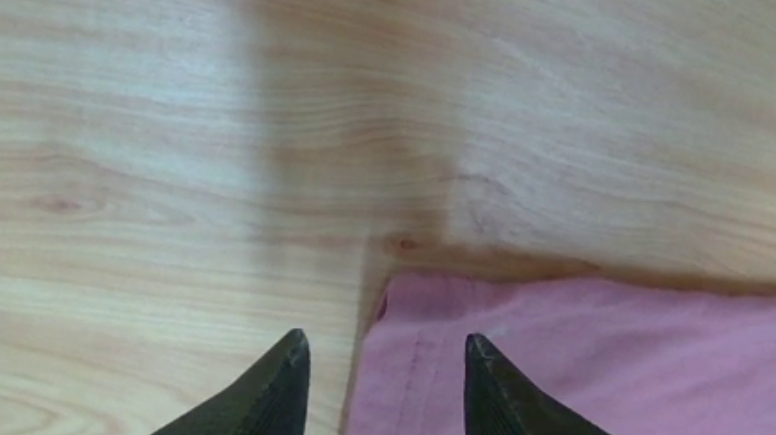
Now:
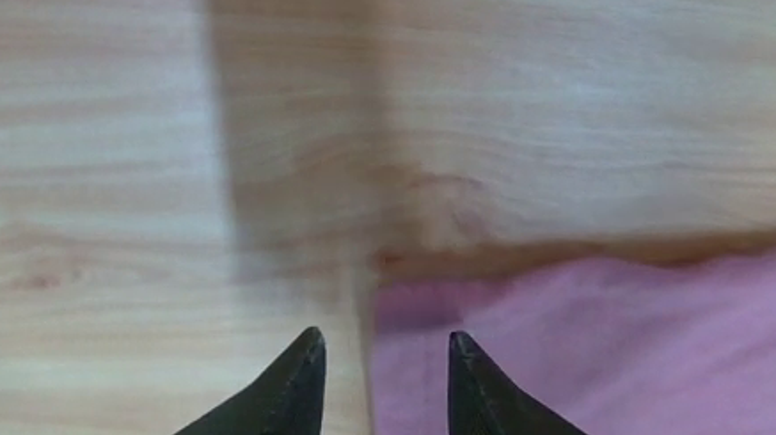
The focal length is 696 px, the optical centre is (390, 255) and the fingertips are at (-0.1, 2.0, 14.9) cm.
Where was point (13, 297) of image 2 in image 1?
[28, 215]
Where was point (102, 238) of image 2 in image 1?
[135, 174]
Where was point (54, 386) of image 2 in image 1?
[45, 313]
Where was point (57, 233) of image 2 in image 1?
[93, 160]
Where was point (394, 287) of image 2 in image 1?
[406, 273]
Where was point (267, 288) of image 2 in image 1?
[283, 252]
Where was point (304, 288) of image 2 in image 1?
[318, 258]
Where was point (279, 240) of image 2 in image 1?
[303, 207]
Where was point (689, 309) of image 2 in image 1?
[662, 338]
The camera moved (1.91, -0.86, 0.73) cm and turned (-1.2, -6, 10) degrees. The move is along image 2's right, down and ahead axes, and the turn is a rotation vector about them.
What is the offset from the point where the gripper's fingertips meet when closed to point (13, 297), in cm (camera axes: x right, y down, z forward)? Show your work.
In image 1: (28, 215)
Lens distortion: small
With the camera's turn undone = (28, 215) rotated by (1.2, 6, -10) degrees = (113, 257)
Shift in x = 113 - 13 = 100 px
Pixels from centre = 113 - 390 = -277 px
Depth = (focal length × move right - pixels from centre × move ahead) / shift = (696 × 1.91 - (-277) × 0.73) / 100 = (1329.36 - (-202.21)) / 100 = 1531.57 / 100 = 15.3 cm
Right of the camera = (x - centre x) × depth / focal length = (13 - 390) × 15.3 / 696 = -8.3 cm
Down from the camera = (y - centre y) × depth / focal length = (297 - 255) × 15.3 / 696 = 0.9 cm
Offset = (right, down, depth) - fingertips = (-8.3, 0.9, 15.3) - (-0.1, 2.0, 14.9) = (-8.2, -1.1, 0.4) cm
Between the fingers? no
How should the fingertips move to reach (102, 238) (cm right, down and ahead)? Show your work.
In image 1: (135, 174)
Lens distortion: small
With the camera's turn undone = (135, 174) rotated by (1.2, 6, -10) degrees = (203, 200)
Shift in x = 203 - 102 = 101 px
Pixels from centre = 203 - 390 = -187 px
Depth = (focal length × move right - pixels from centre × move ahead) / shift = (696 × 1.91 - (-187) × 0.73) / 101 = (1329.36 - (-136.51)) / 101 = 1465.87 / 101 = 14.5 cm
Right of the camera = (x - centre x) × depth / focal length = (102 - 390) × 14.5 / 696 = -6.0 cm
Down from the camera = (y - centre y) × depth / focal length = (238 - 255) × 14.5 / 696 = -0.4 cm
Offset = (right, down, depth) - fingertips = (-6.0, -0.4, 14.5) - (-0.1, 2.0, 14.9) = (-5.9, -2.4, -0.4) cm
Between the fingers? no
